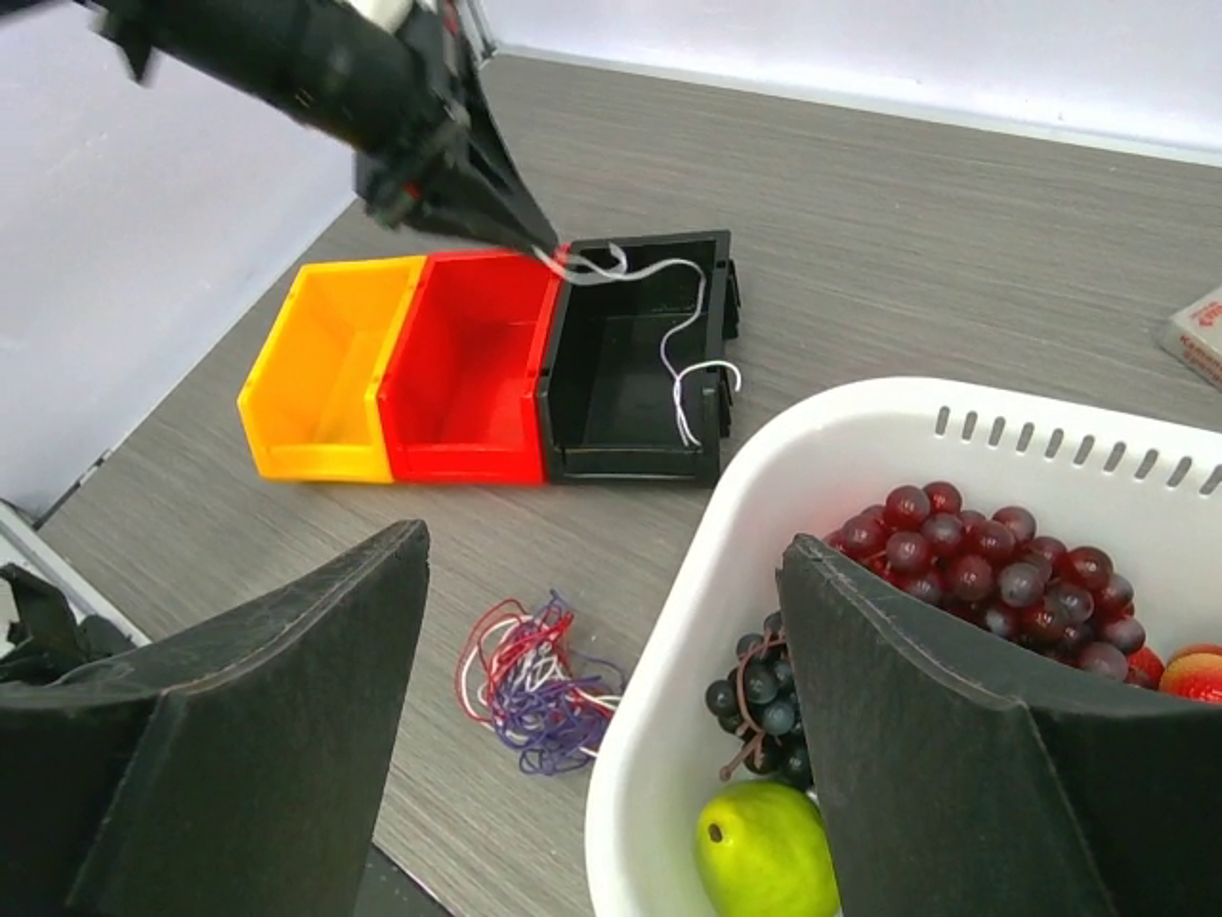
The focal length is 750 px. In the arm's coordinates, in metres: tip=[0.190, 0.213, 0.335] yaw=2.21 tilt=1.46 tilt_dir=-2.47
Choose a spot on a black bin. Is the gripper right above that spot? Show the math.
Black bin: pixel (608, 428)
Where the gripper would land: (749, 780)
Error right in the picture ~ -0.088 m
Error up in the picture ~ 0.257 m
Picture right, in the arm's axes = (cos(yaw), sin(yaw)) = (cos(2.21), sin(2.21)) = (-0.597, 0.803)
Picture up, in the arm's axes = (-sin(yaw), cos(yaw)) = (-0.803, -0.597)
Move = error right * picture right + error up * picture up = -0.088 * (-0.597, 0.803) + 0.257 * (-0.803, -0.597) = (-0.154, -0.224) m
Target = tip + move = (0.190, 0.213) + (-0.154, -0.224) = (0.036, -0.011) m
Distance to move = sqrt((-0.154)**2 + (-0.224)**2) = 0.272 m
Lined up (within 0.02 m)? 0.272 >= 0.02, so no
